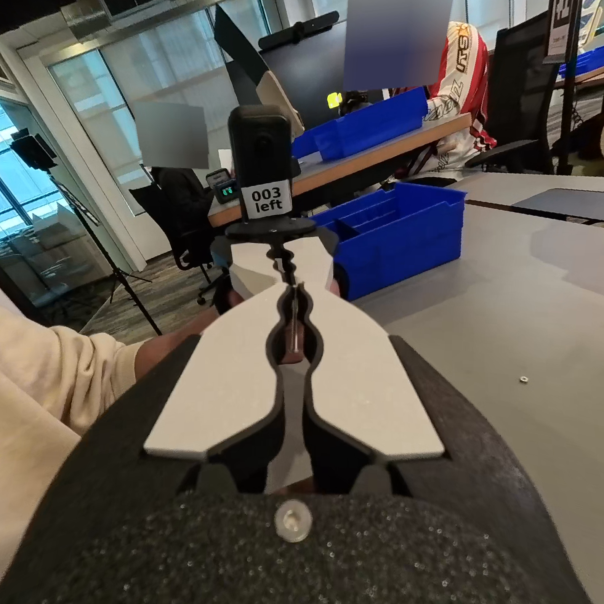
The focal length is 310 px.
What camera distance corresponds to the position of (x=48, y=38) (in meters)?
3.57

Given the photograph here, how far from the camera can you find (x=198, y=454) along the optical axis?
61mm

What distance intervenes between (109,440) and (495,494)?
77mm

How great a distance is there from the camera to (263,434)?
6.8cm

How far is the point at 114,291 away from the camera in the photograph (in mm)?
4164

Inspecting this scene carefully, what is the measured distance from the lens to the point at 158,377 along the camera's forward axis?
7.9 cm

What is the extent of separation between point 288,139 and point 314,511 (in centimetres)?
23.5

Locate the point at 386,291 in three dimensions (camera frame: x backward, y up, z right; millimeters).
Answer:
(-484, 17, 131)

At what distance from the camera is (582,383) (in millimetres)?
260

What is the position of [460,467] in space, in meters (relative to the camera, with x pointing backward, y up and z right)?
(-0.061, -0.033, 0.031)

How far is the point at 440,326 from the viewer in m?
0.38

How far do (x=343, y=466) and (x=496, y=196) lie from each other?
778 millimetres

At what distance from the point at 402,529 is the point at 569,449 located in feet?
0.84

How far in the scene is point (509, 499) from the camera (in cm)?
5.6

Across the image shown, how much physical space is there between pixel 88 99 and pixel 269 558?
222.50 inches

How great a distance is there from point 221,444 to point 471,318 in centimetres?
37.8

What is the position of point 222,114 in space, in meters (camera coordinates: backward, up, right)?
(-4.316, 2.618, -1.118)

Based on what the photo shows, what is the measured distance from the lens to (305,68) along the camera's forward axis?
350.7 cm
